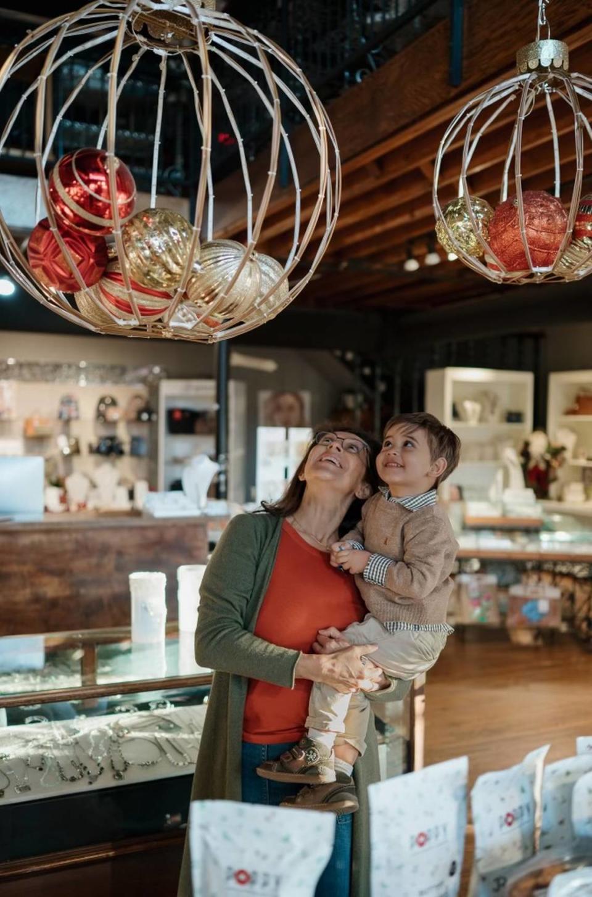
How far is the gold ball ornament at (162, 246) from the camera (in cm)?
128.2
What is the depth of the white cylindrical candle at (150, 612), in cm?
271.5
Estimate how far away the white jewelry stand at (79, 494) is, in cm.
814.8
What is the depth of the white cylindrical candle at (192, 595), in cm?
275.4
